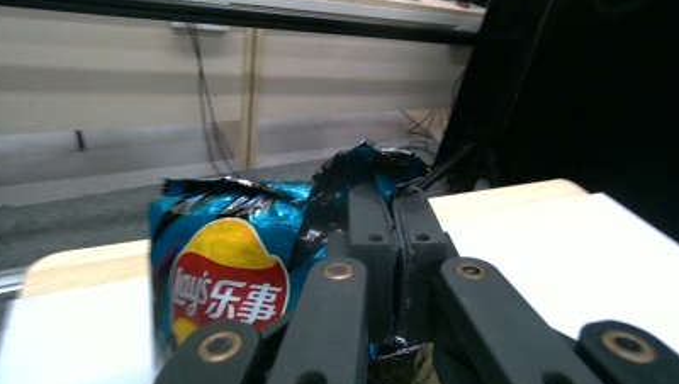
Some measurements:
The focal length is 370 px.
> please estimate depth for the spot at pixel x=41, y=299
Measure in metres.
That's 0.300 meters.
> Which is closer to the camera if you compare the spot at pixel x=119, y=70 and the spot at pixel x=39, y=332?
The spot at pixel x=39, y=332 is closest.
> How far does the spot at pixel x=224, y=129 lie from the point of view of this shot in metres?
1.550 meters, roughly.
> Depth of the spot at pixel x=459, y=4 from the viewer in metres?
I'd estimate 1.742 meters.
